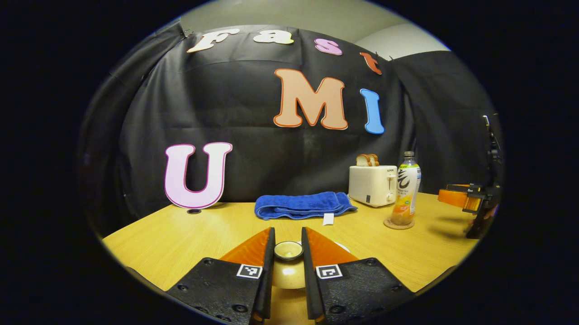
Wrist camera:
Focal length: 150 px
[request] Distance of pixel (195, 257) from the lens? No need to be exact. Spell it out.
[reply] Eighteen centimetres
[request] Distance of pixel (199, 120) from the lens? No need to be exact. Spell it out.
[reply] Fifty-three centimetres
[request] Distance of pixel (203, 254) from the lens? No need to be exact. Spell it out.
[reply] Twenty centimetres
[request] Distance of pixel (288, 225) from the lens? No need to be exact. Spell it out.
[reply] Thirty-nine centimetres
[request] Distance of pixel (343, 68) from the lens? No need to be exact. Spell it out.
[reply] Sixty-four centimetres
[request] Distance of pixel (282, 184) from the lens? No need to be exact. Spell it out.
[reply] Sixty-five centimetres
